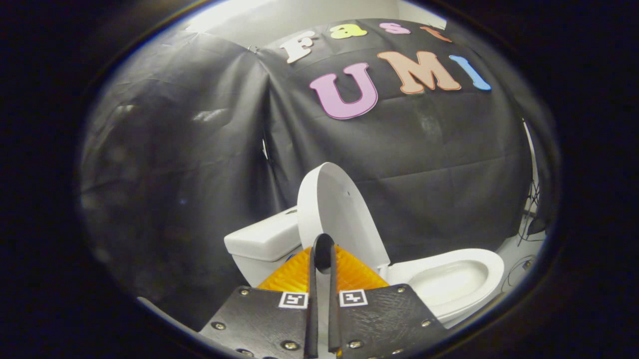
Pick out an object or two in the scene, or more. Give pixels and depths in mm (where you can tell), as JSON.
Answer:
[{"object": "black cloth wall", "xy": [199, 164], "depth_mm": 424}, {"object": "cistern", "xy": [265, 241], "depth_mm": 174}, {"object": "white toilet lid", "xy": [339, 209]}]

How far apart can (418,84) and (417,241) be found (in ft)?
2.728

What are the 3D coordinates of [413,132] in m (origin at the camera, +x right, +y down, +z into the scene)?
(0.380, -0.257, 0.583)

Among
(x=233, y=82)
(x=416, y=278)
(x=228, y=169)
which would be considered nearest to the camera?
(x=416, y=278)

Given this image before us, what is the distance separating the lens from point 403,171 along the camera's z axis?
2.046ft

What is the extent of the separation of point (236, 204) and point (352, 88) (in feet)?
2.452

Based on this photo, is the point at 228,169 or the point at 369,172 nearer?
the point at 228,169

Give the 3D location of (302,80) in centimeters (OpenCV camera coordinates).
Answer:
(-11.8, -66.8, 72.0)

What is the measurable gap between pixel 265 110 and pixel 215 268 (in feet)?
2.647

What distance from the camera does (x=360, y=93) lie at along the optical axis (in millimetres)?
630

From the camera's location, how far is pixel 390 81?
1.801 ft

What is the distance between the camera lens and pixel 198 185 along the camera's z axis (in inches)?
16.23

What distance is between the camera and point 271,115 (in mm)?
714

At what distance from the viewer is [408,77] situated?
0.506 metres

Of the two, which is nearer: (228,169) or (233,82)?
(228,169)

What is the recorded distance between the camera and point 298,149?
30.13 inches

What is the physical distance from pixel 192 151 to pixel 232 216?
29.2 centimetres

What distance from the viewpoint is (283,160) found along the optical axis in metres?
0.684
